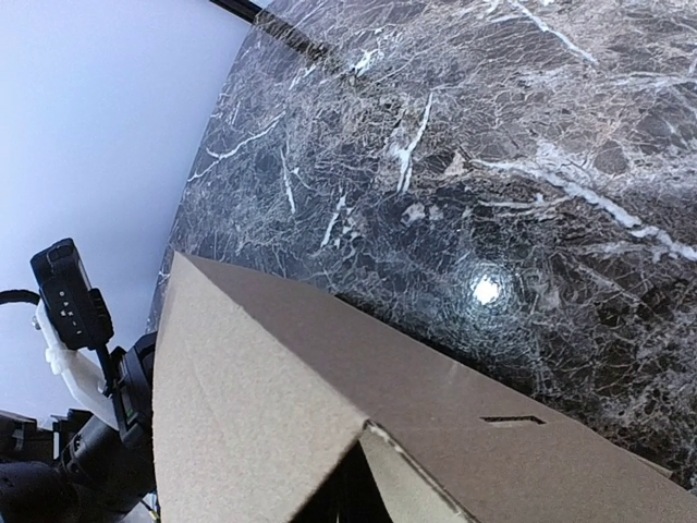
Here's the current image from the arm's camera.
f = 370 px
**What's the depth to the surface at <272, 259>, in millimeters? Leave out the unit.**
310

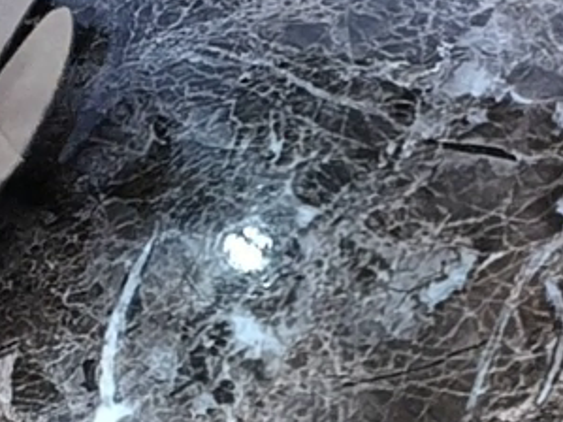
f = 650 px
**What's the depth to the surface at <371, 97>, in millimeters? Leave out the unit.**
158

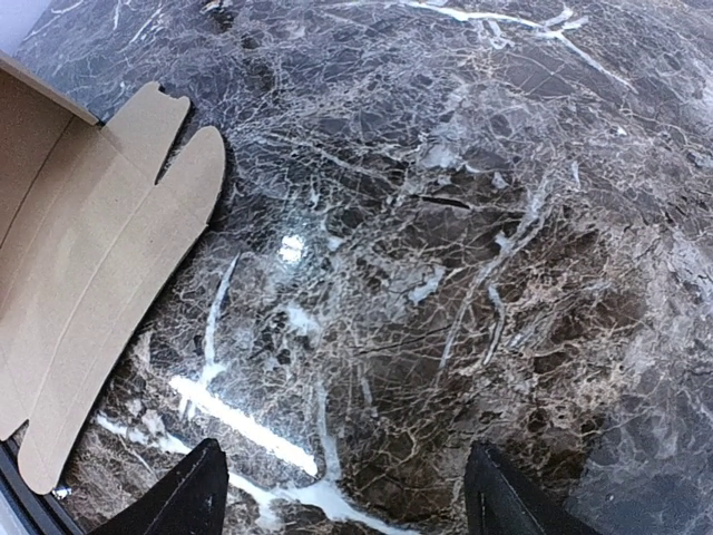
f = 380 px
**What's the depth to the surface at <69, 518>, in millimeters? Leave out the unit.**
148

